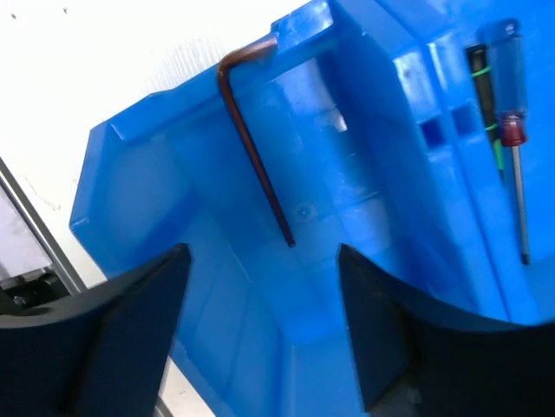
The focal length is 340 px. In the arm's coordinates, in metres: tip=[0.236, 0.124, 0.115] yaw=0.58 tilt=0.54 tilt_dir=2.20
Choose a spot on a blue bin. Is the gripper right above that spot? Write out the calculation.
Blue bin: pixel (408, 174)
Where the gripper would land: (274, 189)
Offset right in the image ≈ 0.067 m
Offset up in the image ≈ 0.030 m
Image right, in the arm's axes = (cos(yaw), sin(yaw)) = (cos(0.58), sin(0.58)) = (0.836, 0.548)
Image up, in the arm's axes = (-sin(yaw), cos(yaw)) = (-0.548, 0.836)
Move = offset right * image right + offset up * image up = 0.067 * (0.836, 0.548) + 0.030 * (-0.548, 0.836) = (0.040, 0.062) m
New position = tip + move = (0.236, 0.124) + (0.040, 0.062) = (0.276, 0.186) m
Length of the move = sqrt(0.040^2 + 0.062^2) = 0.074 m
Lined up (within 0.02 m)? 0.074 >= 0.02, so no
